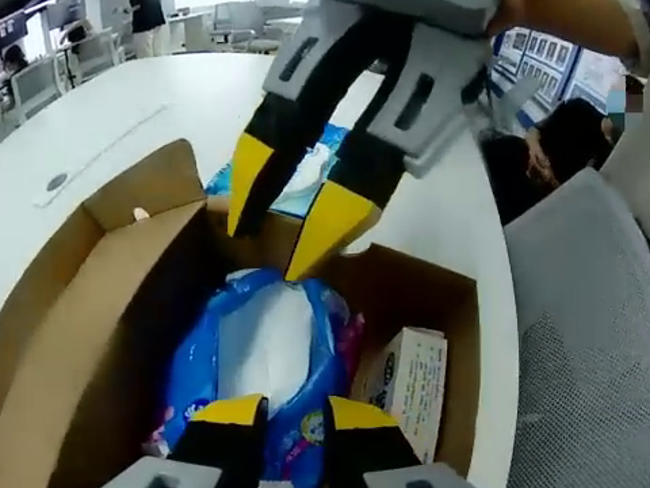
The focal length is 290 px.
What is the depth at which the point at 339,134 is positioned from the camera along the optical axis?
0.965ft

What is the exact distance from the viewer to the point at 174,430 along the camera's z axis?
3.97 inches

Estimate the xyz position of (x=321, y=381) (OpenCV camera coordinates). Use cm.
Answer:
(-0.1, 6.3, 12.0)

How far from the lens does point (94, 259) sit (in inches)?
6.67

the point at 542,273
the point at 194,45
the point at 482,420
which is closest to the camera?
the point at 482,420

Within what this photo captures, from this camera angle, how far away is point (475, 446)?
15.1cm

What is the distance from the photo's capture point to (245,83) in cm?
51.2

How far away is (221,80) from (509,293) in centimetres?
63.6

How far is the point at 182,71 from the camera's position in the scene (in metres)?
0.579

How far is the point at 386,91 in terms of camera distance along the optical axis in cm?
9.9

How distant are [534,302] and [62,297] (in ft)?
1.453

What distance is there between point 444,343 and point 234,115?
418 mm

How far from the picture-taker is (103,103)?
1.452ft

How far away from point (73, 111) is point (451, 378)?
82.1cm

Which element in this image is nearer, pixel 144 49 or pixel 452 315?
pixel 452 315

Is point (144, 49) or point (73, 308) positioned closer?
point (73, 308)

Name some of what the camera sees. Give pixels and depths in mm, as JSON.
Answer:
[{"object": "blue soft pack", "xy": [263, 359], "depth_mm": 130}, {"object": "small carton", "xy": [408, 380], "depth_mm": 121}]

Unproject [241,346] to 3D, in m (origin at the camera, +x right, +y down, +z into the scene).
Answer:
(-0.041, 0.051, 0.132)
